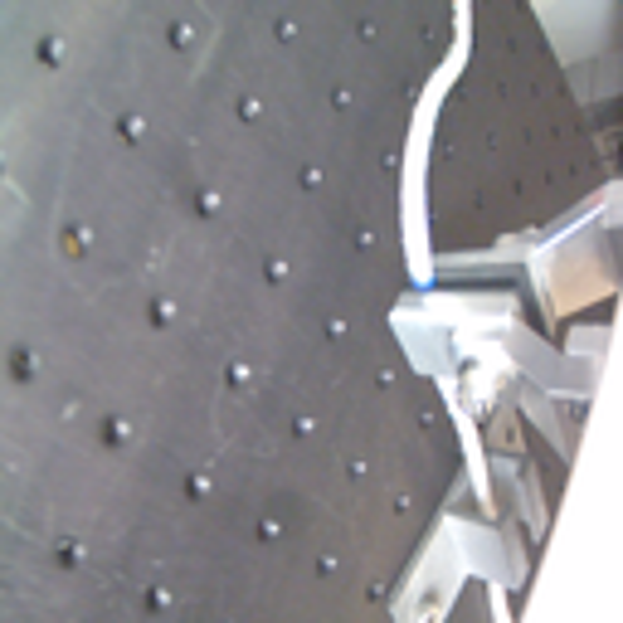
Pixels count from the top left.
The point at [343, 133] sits 0.161 metres from the camera.
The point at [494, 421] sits 0.207 metres from the camera.
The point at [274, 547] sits 0.143 metres from the camera.
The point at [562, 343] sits 0.252 metres from the camera.
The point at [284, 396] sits 0.146 metres from the camera.
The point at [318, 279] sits 0.154 metres from the camera.
